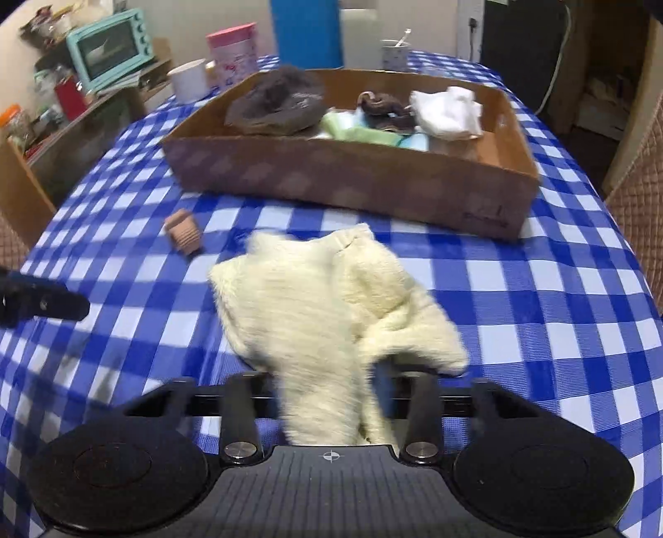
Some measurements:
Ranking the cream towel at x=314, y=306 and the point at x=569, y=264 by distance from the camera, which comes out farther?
Of the cream towel at x=314, y=306 and the point at x=569, y=264, the one farther from the camera is the point at x=569, y=264.
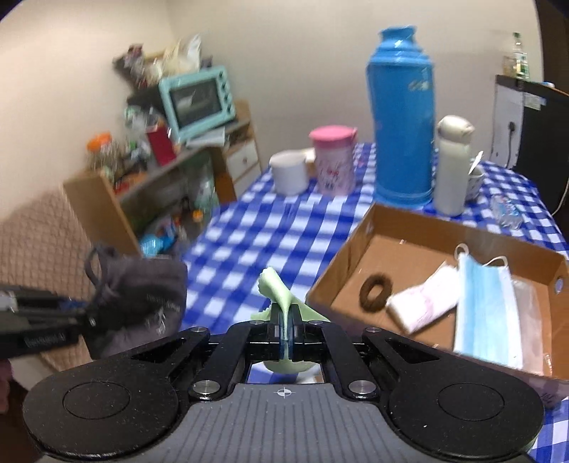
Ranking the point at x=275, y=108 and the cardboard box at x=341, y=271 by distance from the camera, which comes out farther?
Of the point at x=275, y=108 and the cardboard box at x=341, y=271, the one farther from the camera is the point at x=275, y=108.
